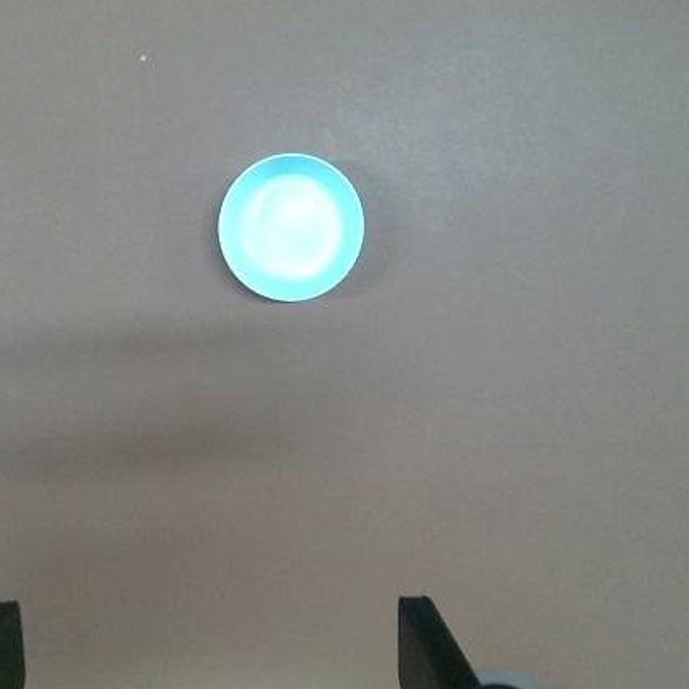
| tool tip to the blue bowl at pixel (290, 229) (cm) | 44 |
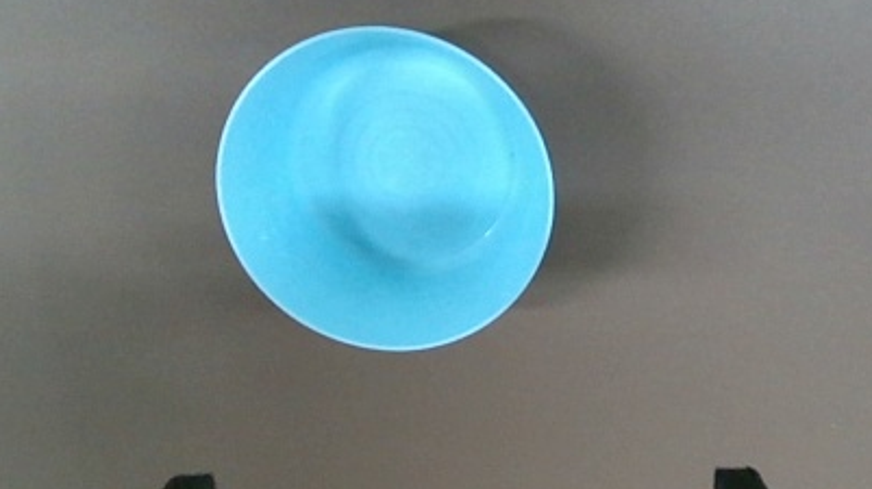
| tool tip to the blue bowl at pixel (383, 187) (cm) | 19 |
